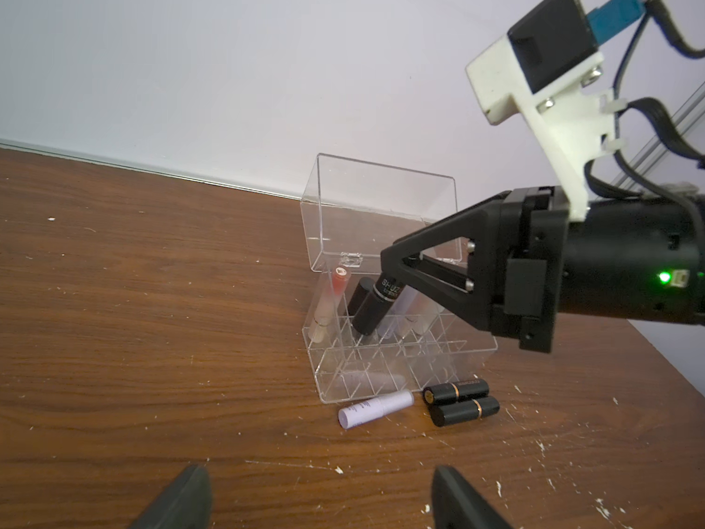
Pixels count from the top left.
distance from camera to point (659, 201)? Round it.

It's about 16 centimetres away.

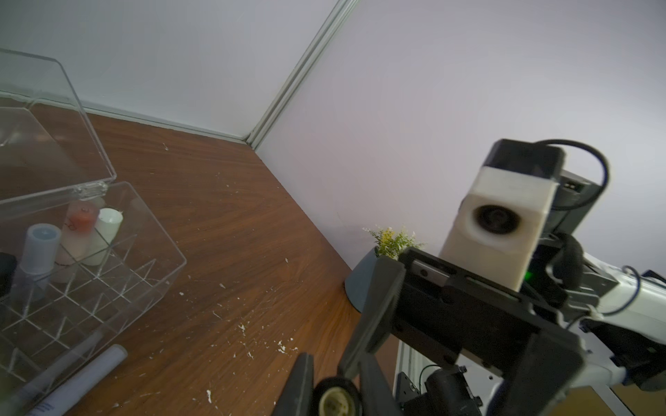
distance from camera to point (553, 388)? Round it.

It's about 10 centimetres away.

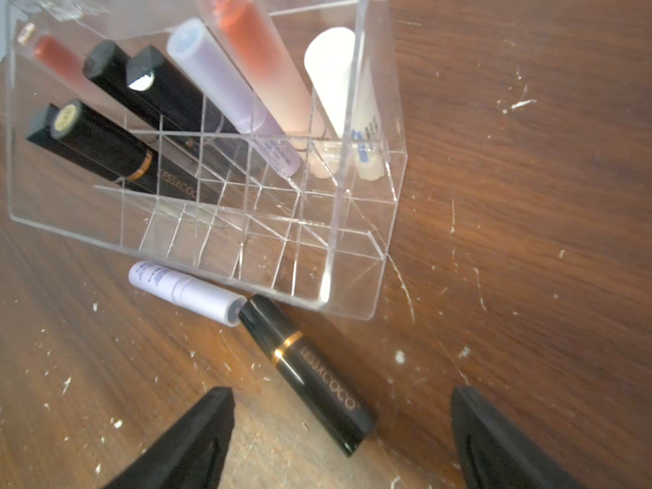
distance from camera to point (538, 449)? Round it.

It's about 6 centimetres away.

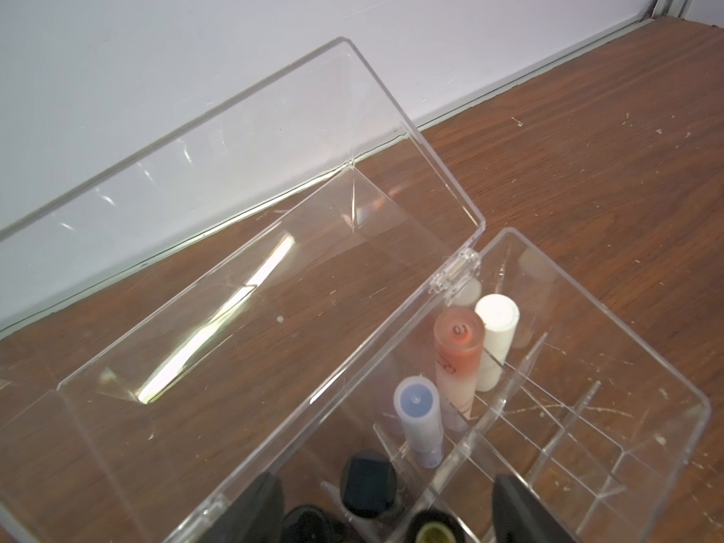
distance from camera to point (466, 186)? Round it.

It's about 30 centimetres away.

